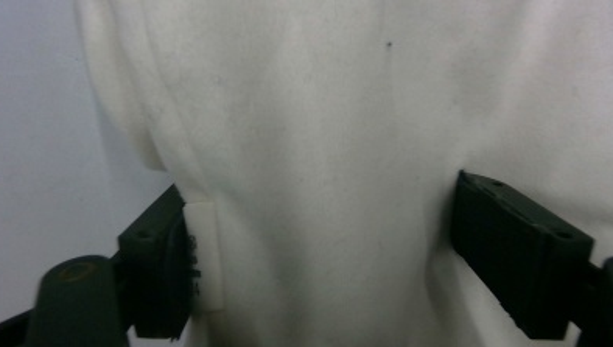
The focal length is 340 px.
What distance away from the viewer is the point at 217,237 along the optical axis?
75mm

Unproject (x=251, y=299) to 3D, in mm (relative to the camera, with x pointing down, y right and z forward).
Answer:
(29, -13, 77)

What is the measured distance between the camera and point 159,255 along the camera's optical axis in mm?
62

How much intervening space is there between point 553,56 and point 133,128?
114 millimetres

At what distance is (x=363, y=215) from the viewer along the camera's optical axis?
0.07m

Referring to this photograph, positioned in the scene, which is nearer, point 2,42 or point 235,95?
point 235,95

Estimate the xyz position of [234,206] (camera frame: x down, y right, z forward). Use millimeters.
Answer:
(7, -16, 75)

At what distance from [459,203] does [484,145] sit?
0.72 inches

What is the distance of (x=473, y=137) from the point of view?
0.300 ft

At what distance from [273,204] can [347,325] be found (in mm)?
33

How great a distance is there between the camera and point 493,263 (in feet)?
0.25

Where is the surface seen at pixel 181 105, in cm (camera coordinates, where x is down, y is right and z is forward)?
(-1.5, -2.8, 7.6)

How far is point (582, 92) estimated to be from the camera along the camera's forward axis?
3.73 inches

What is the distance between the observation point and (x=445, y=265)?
9.1cm

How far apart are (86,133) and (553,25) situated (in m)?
0.14

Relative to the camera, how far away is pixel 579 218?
9.6 cm

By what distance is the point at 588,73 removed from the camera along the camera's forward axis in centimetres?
9.5

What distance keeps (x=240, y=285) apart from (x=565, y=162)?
0.311ft

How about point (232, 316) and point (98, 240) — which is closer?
point (232, 316)
